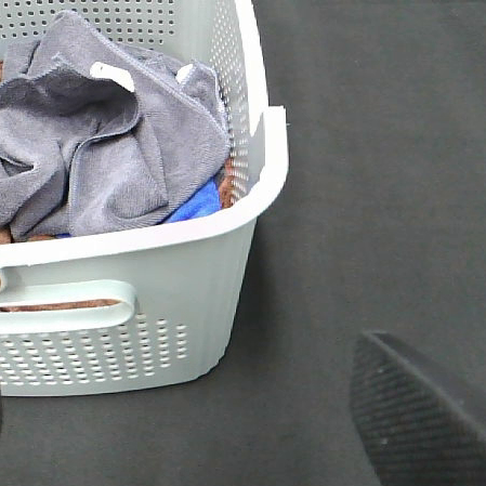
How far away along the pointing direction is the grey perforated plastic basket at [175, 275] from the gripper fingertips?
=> ~113 millimetres
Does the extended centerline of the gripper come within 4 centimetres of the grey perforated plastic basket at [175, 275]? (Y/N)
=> Y
